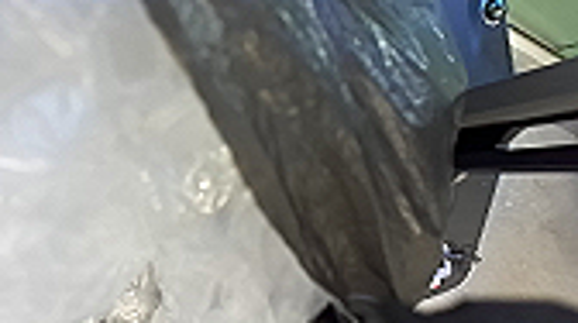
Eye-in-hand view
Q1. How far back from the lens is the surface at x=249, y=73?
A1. Looks like 4.0 in.

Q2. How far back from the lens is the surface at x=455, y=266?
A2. Looks like 20.4 in.

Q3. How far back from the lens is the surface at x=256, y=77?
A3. Looks like 4.1 in.

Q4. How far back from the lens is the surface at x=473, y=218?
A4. Looks like 21.1 in.

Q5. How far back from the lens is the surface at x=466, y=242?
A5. Looks like 20.9 in.

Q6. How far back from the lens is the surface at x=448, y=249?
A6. Looks like 20.4 in.

